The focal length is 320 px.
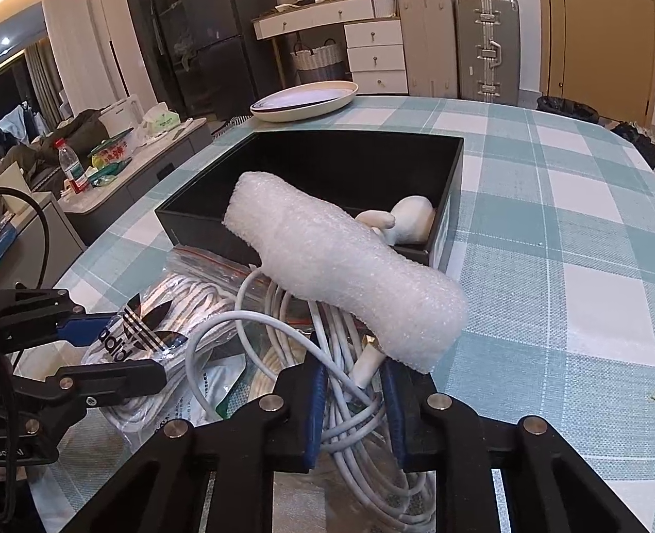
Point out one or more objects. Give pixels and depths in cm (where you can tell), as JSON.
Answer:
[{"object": "foam roll", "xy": [338, 264], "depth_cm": 9.1}, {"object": "white cable", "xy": [364, 424]}]

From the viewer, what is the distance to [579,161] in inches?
10.71

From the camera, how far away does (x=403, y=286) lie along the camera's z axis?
0.09m

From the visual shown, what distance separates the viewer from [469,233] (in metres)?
0.22

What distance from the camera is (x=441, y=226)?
13.4 centimetres

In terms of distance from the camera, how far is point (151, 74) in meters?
2.32

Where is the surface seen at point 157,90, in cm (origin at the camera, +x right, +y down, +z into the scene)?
(-173.1, -172.9, 246.9)

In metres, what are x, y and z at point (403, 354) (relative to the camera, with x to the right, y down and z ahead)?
(0.022, 0.026, 0.090)

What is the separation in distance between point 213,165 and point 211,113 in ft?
8.85

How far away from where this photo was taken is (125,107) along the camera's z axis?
3.385ft

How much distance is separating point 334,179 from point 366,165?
3.4cm

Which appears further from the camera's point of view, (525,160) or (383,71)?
(383,71)

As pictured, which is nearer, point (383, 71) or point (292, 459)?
point (292, 459)

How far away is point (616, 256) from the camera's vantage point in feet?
0.56

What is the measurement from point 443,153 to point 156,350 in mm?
206

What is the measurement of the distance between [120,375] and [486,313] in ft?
0.65

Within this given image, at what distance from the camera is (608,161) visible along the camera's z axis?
0.27 meters

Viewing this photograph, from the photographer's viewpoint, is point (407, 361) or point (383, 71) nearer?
point (407, 361)
